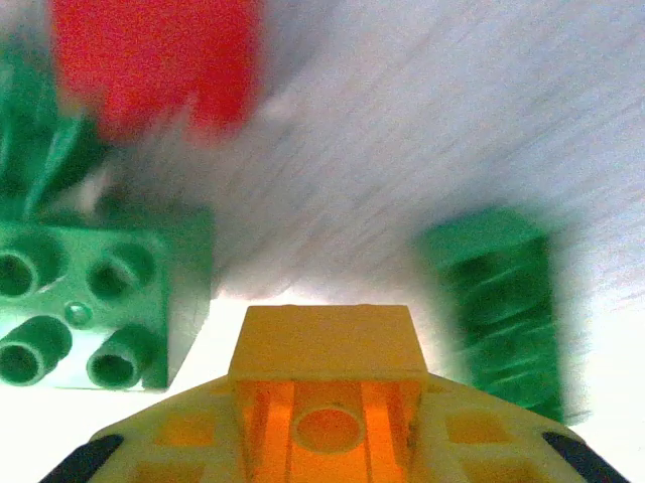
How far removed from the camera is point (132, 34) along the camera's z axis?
62 mm

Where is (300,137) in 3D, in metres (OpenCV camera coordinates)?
(-0.006, -0.028, 0.100)

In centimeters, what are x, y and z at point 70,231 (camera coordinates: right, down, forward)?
(-4.7, -0.3, 7.3)

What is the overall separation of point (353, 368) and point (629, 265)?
105 millimetres

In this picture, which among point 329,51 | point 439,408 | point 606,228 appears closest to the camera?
point 439,408

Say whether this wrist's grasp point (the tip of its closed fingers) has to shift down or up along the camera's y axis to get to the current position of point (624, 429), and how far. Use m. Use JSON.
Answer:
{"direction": "down", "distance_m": 0.034}

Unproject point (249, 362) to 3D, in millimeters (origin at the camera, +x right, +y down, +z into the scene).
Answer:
(-13, 20, 68)

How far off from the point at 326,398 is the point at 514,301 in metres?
0.056

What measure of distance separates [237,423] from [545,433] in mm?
51

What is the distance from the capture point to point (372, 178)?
10.5 cm

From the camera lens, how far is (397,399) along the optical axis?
0.074 metres

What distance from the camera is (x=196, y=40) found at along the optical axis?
0.063 metres

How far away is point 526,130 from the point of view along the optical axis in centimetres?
10.3

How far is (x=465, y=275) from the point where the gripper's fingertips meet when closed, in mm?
42

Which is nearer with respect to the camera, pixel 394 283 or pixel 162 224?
pixel 162 224

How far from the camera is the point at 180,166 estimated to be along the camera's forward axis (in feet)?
0.331

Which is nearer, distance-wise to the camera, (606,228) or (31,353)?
(31,353)

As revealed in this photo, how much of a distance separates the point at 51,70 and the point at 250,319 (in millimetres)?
65

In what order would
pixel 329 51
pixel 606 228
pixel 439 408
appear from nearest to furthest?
pixel 439 408 → pixel 329 51 → pixel 606 228

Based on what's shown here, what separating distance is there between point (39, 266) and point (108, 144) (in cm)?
3.6

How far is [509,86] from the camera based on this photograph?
9.9 cm

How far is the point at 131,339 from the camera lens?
2.92 inches

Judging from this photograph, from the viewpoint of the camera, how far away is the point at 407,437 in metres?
0.062

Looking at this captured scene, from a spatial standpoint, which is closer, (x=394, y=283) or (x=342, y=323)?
(x=342, y=323)

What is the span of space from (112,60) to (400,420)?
78 mm

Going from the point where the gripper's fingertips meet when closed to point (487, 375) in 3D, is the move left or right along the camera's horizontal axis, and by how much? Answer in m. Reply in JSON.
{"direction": "right", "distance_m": 0.042}

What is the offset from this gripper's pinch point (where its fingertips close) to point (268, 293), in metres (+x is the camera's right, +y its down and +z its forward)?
(-0.018, -0.021, 0.023)
